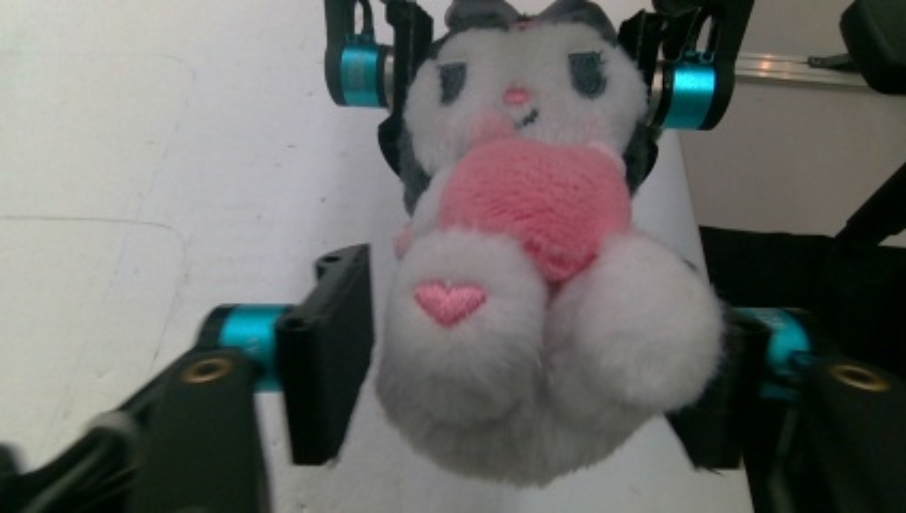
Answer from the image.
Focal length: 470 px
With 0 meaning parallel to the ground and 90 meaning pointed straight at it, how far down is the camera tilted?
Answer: About 63 deg
